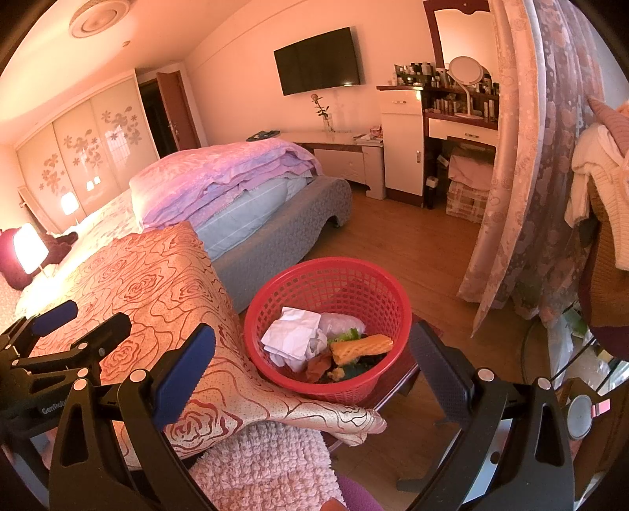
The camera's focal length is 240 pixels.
What is the depth value of the point at column 475, row 215? Roughly is fine.
=> 121 centimeters.
What is the depth value of the pink tufted blanket at column 271, row 464? Roughly is fine.
=> 17 centimeters.
What is the depth value of the point at column 132, row 102? Roughly is fine.
=> 225 centimeters.
